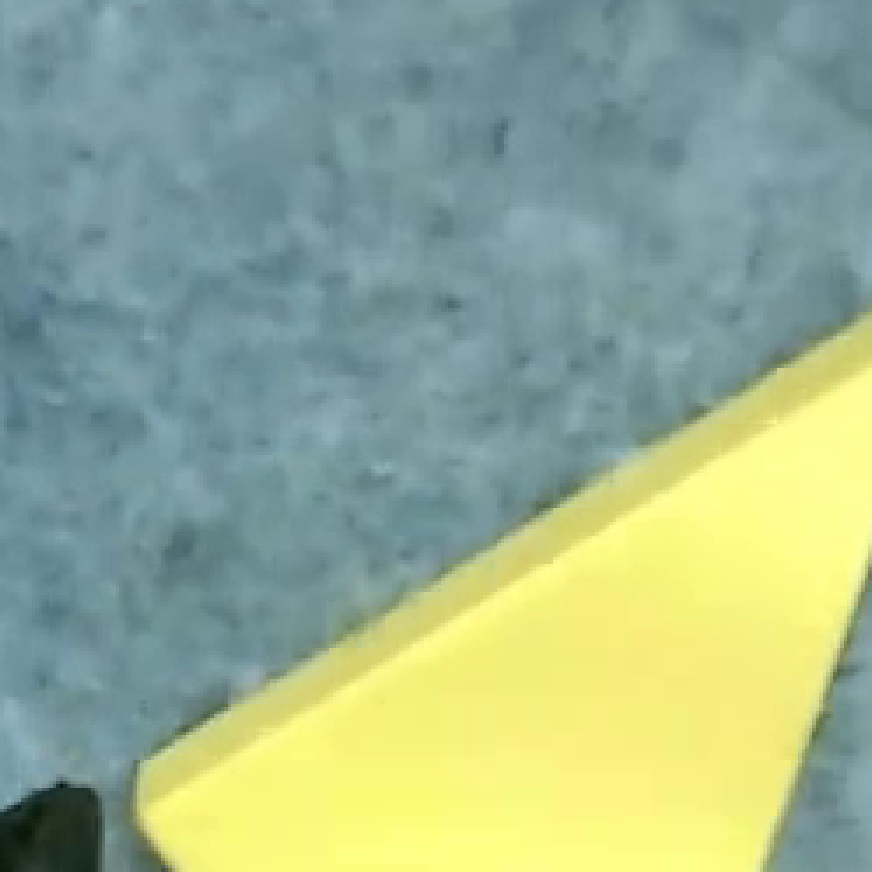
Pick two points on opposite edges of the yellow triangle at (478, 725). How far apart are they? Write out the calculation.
Actual span ~ 3.9 cm
Endpoints: (304, 662), (775, 833)
Span in pixels = sqrt((775 - 304)**2 + (833 - 662)**2) = 501 px
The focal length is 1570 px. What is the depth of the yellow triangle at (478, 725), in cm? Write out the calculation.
Distance = focal length * actual span / span in pixels = 1570 * 3.9 / 501 = 12.2 cm
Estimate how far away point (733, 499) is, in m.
0.114
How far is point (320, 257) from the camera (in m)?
0.116
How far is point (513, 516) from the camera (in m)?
0.123
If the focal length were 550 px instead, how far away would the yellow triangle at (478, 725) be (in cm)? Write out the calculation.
Distance = focal length * actual span / span in pixels = 550 * 3.9 / 501 = 4.3 cm
